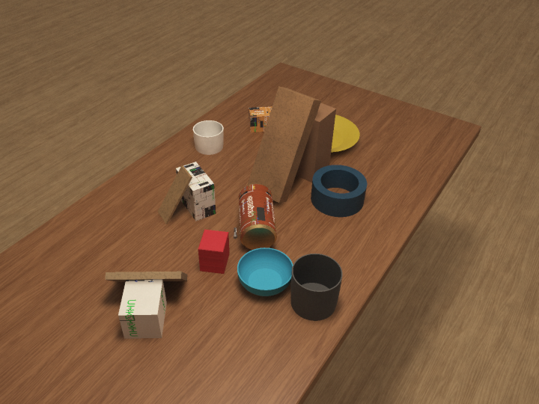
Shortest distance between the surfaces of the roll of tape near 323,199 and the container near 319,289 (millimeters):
180
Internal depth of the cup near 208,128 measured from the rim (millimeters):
47
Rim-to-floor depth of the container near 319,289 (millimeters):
70
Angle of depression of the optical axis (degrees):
41
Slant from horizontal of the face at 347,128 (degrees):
29
